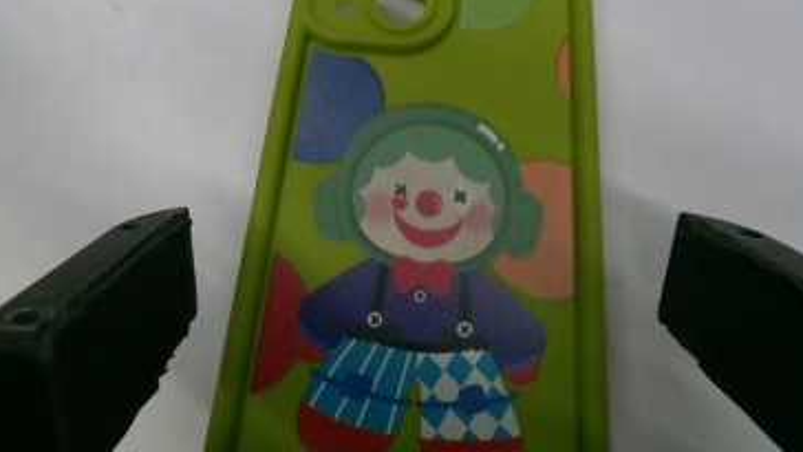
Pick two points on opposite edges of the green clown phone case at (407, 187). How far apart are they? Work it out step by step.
Actual span ≈ 7.5 cm
Edge pixels: (257, 187), (596, 187)
Apparent span = 596 - 257 = 339 px
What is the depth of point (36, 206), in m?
0.12
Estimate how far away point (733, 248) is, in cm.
7.2
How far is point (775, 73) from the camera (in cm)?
12.1
